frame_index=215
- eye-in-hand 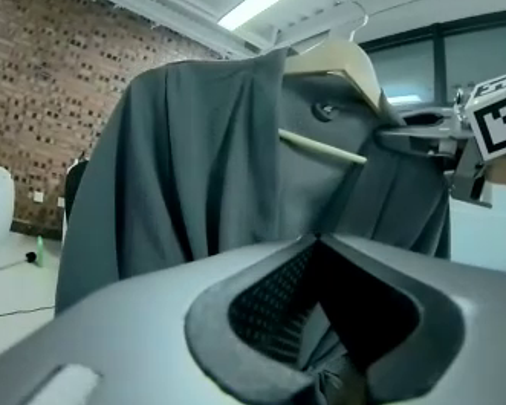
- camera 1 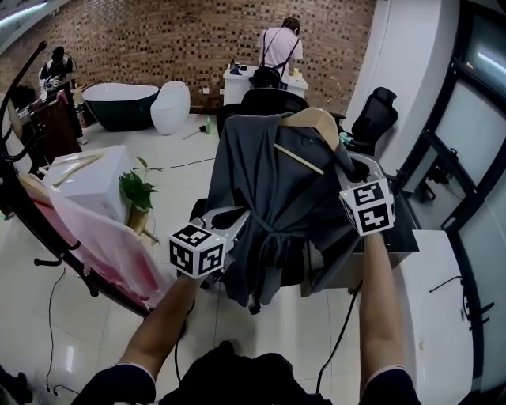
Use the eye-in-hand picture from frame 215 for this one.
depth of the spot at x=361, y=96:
0.25 metres
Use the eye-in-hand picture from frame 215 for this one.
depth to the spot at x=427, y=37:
1.28 metres
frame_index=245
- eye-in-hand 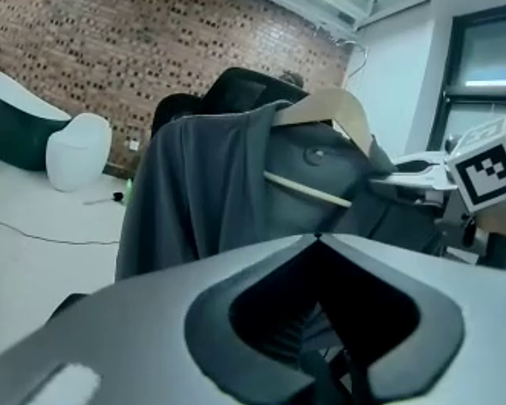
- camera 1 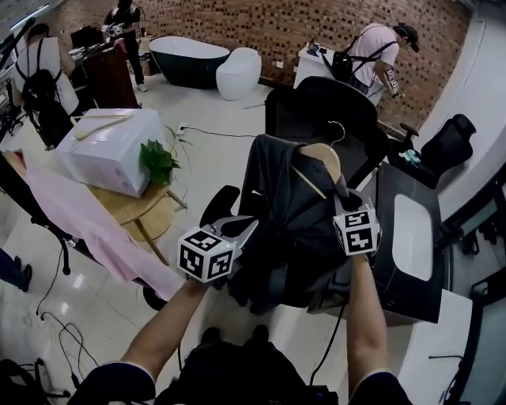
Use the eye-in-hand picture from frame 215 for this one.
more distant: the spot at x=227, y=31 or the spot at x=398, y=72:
The spot at x=227, y=31
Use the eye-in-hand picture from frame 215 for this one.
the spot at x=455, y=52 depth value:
1.14 metres
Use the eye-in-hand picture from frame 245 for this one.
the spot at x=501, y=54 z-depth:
0.87 metres
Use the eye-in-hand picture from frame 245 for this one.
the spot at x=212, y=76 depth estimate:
2.28 metres
